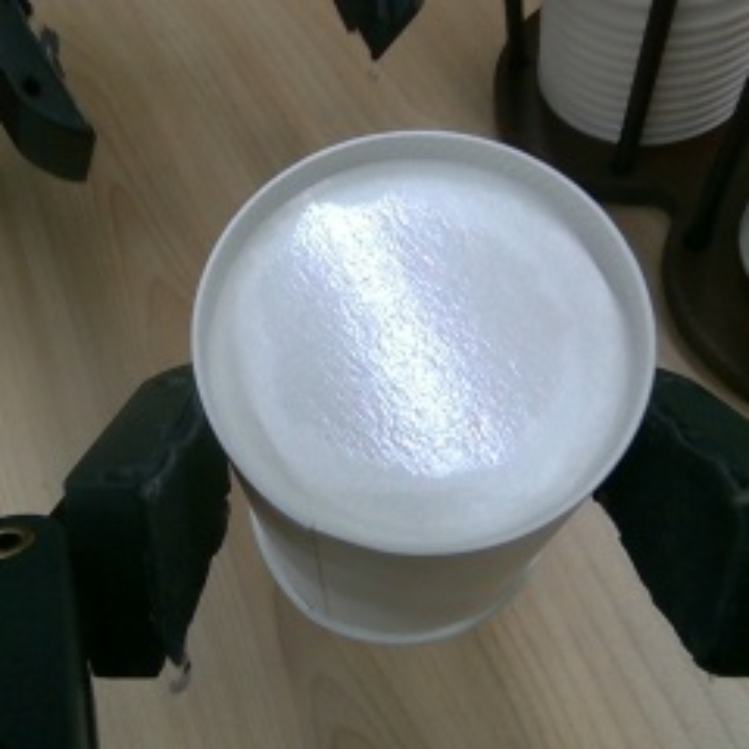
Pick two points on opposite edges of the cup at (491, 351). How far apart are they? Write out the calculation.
Actual size ~ 5.4 cm
Edges: (230, 455), (645, 291)
Size in the image = sqrt((645 - 230)**2 + (455 - 291)**2) = 446 px
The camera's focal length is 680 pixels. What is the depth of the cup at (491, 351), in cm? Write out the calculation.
Distance = focal length * actual size / size in the image = 680 * 5.4 / 446 = 8.2 cm
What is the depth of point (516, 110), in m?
0.254
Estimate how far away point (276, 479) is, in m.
0.079
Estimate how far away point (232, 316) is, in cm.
8.7
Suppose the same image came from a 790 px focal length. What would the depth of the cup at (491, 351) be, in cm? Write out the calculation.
Distance = focal length * actual size / size in the image = 790 * 5.4 / 446 = 9.6 cm
